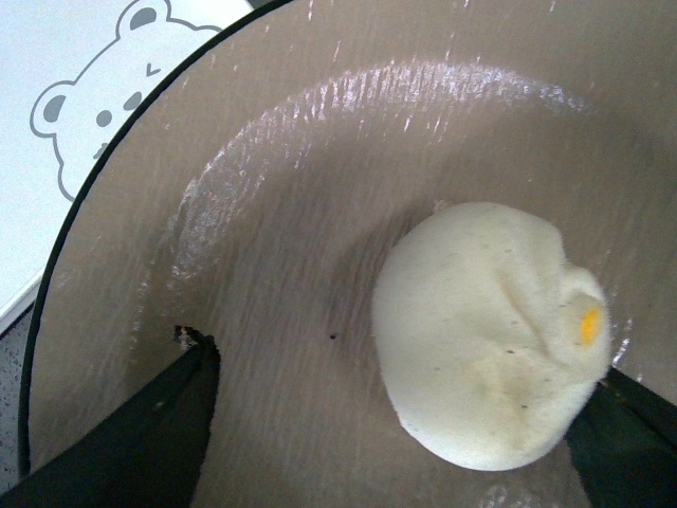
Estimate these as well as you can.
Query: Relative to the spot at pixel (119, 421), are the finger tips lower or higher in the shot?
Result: The finger tips are higher in the shot.
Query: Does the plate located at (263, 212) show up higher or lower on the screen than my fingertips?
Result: In the photo, the plate located at (263, 212) appears higher than the fingertips.
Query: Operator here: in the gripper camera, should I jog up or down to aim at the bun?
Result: It's up.
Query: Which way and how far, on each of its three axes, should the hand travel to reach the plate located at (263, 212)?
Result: 3.5 centimeters left, 1.0 centimeters up and 5.9 centimeters forward to get there.
